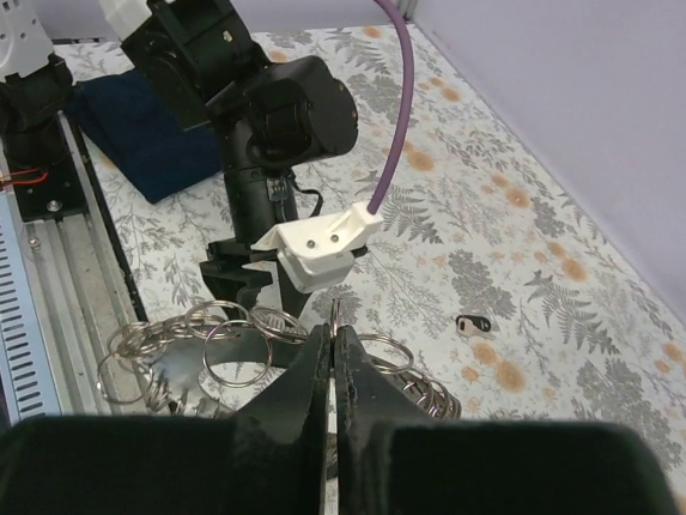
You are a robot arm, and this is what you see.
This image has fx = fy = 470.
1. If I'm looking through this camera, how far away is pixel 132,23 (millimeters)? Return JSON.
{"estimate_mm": 312}
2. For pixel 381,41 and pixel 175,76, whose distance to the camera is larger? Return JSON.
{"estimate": "pixel 381,41"}
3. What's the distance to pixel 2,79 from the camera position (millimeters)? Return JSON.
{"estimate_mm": 445}
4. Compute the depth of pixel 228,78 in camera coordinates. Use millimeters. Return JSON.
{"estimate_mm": 336}
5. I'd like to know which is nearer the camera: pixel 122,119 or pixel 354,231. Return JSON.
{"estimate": "pixel 354,231"}
